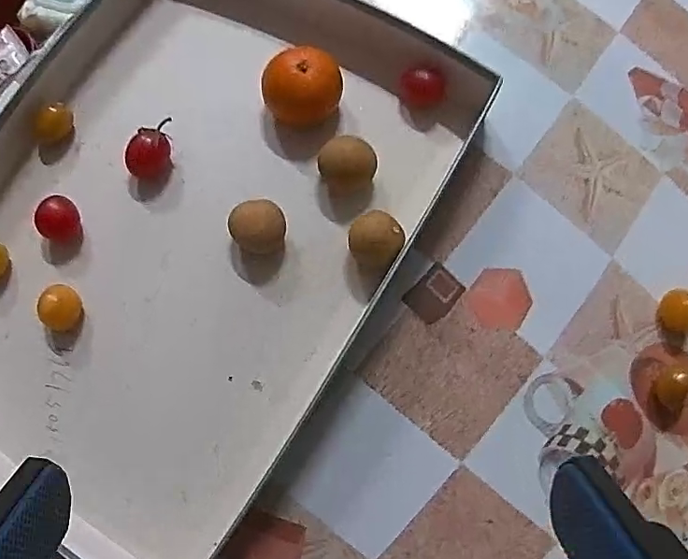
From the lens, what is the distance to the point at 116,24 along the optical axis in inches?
11.40

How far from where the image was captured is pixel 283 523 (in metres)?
0.248

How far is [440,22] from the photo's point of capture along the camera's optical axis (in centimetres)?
29.8

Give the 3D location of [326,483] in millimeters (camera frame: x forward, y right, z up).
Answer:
(252, -7, -93)

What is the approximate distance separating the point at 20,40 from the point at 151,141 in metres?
0.343

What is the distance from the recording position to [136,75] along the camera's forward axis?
0.939 ft

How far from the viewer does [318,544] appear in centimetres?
24.6

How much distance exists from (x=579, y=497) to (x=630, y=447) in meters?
0.190

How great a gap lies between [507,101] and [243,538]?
0.257 meters

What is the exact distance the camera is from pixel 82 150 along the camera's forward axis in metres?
0.276

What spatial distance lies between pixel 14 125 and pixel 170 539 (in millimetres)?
224

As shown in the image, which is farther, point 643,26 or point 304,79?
point 643,26

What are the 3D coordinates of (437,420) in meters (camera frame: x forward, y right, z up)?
(0.257, 0.044, -0.064)

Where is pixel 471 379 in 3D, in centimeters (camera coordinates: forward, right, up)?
(26.1, 6.0, -4.6)

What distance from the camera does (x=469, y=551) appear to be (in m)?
0.245

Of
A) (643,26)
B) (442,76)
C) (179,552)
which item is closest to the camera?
(179,552)

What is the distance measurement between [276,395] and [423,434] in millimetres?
70

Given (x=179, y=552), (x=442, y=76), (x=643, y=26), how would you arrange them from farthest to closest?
(x=643, y=26) → (x=442, y=76) → (x=179, y=552)

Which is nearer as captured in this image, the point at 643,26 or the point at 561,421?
the point at 561,421

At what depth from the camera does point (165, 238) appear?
266 mm

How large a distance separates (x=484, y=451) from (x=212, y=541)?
13.3cm

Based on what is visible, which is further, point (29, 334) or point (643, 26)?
point (643, 26)

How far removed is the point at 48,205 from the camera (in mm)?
249
